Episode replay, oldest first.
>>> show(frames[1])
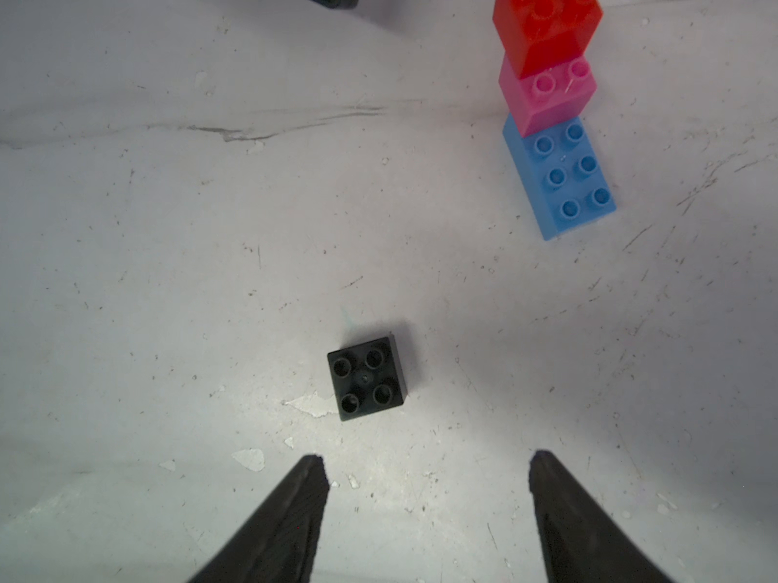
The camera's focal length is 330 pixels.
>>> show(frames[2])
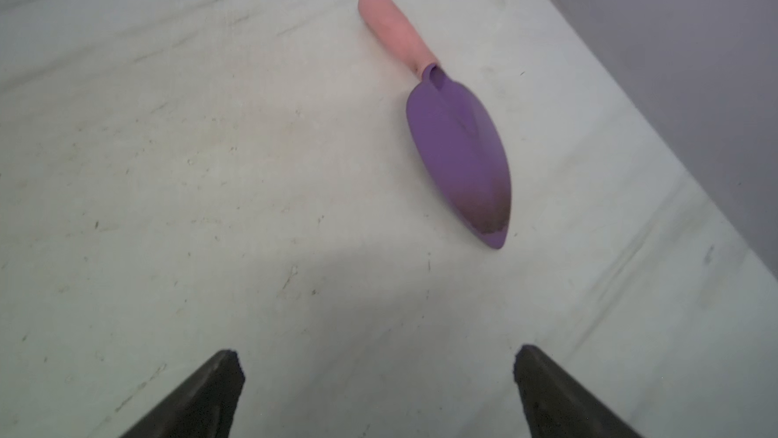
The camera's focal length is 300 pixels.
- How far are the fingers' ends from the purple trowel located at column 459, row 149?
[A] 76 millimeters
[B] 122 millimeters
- B
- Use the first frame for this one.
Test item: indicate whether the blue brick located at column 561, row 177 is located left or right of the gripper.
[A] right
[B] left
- A
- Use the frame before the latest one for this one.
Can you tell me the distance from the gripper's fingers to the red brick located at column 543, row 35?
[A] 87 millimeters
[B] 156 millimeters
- B
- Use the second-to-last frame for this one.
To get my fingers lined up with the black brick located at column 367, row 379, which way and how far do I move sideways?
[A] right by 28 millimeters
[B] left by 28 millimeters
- B
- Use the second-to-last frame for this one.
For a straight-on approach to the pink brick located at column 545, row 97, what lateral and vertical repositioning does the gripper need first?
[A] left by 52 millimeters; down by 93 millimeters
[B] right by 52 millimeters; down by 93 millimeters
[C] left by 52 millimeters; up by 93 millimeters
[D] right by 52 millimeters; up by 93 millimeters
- D
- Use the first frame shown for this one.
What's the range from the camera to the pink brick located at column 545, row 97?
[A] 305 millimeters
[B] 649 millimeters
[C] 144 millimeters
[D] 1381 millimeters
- C
